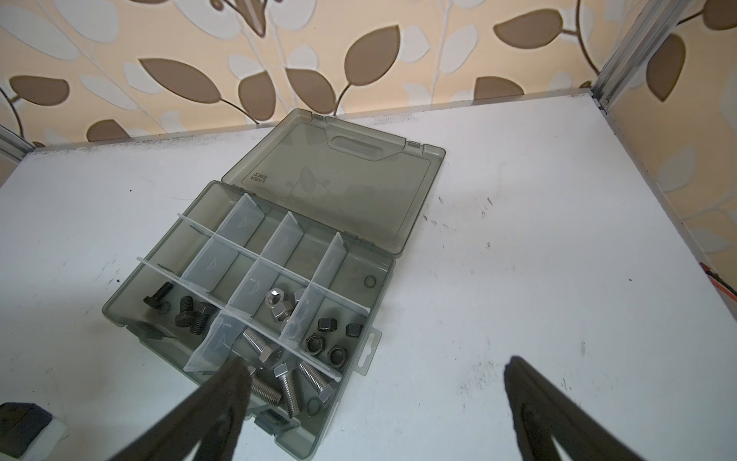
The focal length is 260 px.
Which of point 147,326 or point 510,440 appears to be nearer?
point 510,440

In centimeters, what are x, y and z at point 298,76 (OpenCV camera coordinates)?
(-14.2, -24.5, 45.9)

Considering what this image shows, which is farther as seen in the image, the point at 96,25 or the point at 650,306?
the point at 96,25

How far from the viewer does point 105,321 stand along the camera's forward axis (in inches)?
13.66

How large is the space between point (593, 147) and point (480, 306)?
0.32 metres

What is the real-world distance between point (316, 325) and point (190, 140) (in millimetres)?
437

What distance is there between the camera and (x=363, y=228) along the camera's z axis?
0.37 m

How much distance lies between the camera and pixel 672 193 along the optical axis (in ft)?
1.34

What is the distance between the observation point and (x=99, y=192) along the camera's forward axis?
0.46m

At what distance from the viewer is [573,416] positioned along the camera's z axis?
0.07 meters

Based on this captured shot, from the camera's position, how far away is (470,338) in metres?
0.30

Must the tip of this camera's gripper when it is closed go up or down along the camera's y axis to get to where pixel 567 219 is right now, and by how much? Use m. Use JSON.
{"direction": "up", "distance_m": 0.056}

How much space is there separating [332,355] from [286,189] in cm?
24.0

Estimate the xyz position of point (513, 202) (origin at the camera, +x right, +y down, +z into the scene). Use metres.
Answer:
(0.198, -0.029, 0.378)

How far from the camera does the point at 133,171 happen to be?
47.6 centimetres

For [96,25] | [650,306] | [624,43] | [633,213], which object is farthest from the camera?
[624,43]

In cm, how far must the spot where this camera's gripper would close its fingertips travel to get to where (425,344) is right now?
22.8

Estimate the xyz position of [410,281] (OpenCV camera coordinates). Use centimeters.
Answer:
(4.3, 7.0, 33.7)

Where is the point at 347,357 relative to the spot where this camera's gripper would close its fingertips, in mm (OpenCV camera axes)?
(-33, 93, 202)

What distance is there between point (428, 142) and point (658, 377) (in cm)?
38.9

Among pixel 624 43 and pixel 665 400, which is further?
pixel 624 43

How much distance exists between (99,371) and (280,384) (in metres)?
0.24

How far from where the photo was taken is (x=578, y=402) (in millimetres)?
263

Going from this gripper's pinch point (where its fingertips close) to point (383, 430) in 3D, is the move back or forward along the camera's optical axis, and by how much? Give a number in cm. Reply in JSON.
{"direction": "forward", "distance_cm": 17.2}

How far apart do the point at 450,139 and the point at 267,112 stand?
36.0 centimetres

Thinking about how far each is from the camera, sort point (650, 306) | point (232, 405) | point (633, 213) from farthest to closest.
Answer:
point (633, 213), point (650, 306), point (232, 405)

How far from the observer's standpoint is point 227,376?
82 mm
